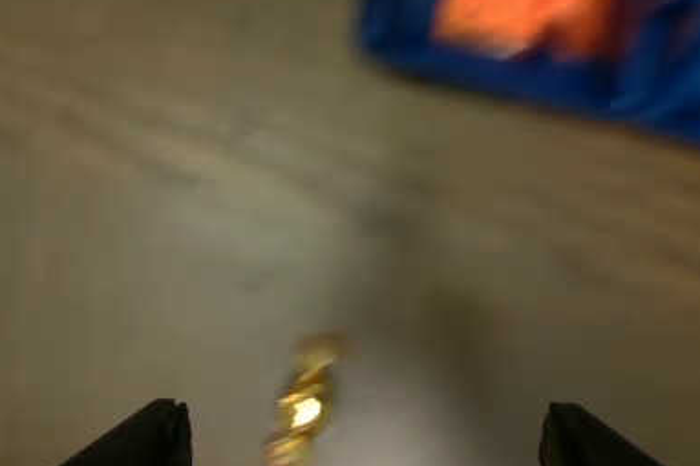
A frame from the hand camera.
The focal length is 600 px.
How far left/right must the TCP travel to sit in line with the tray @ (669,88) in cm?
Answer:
right 9.8 centimeters
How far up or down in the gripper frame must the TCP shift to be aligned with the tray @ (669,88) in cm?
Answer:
up 1.8 centimeters
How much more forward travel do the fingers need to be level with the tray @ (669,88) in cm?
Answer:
12.9 centimeters
